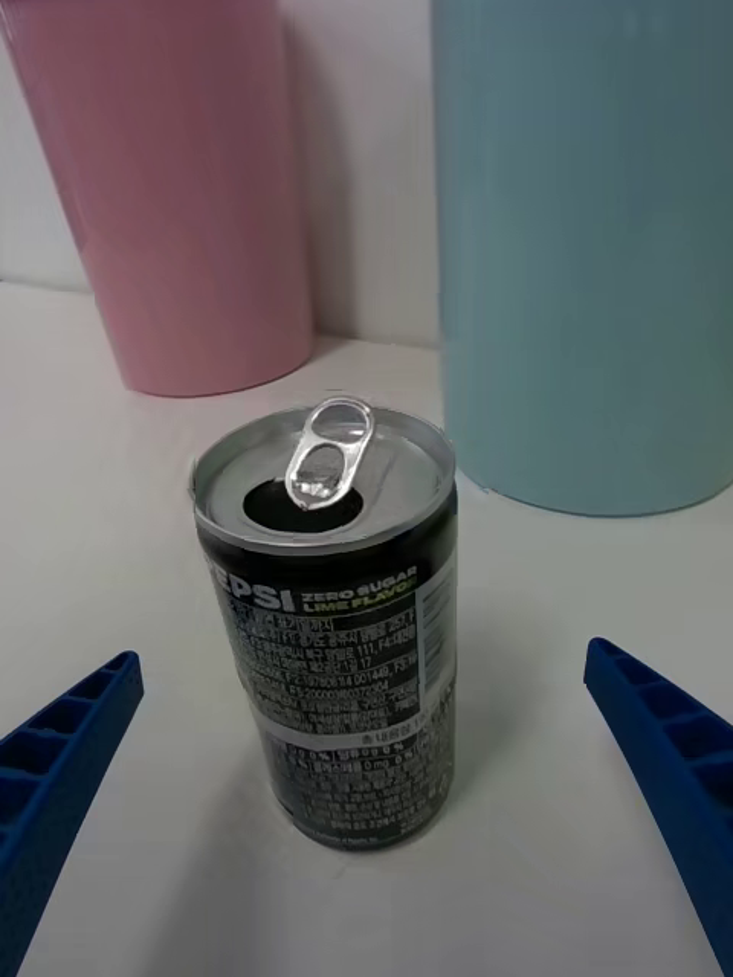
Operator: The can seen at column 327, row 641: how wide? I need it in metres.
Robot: 0.048
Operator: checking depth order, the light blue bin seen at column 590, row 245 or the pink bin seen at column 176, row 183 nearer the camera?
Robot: light blue bin
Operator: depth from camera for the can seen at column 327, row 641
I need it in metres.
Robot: 0.110
